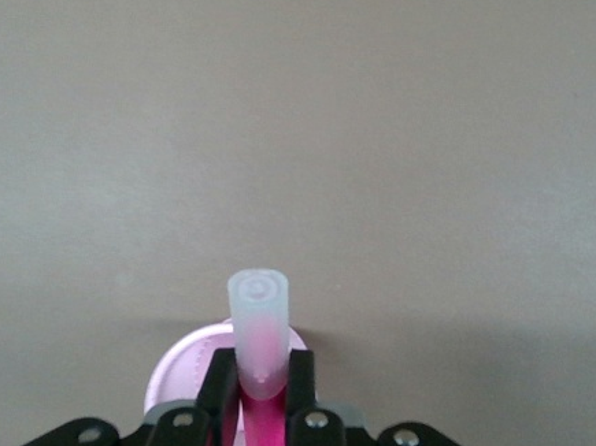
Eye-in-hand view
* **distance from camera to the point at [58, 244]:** 15.3 inches
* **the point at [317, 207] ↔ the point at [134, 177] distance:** 5.4 inches
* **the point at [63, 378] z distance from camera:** 15.0 inches
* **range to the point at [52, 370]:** 15.0 inches
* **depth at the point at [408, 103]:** 15.3 inches
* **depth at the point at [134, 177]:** 15.4 inches
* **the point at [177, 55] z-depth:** 15.6 inches
